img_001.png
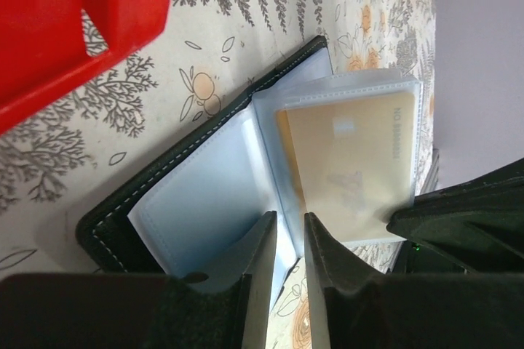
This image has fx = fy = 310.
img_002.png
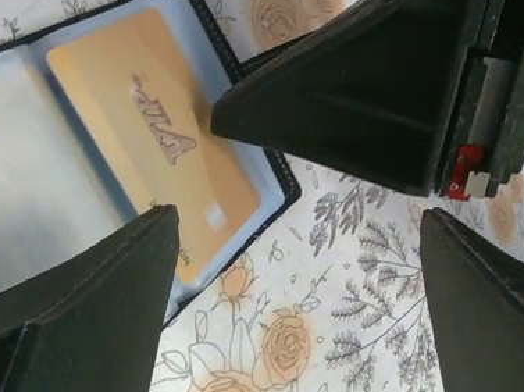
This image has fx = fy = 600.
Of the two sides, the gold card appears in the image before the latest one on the right.
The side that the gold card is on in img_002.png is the left.
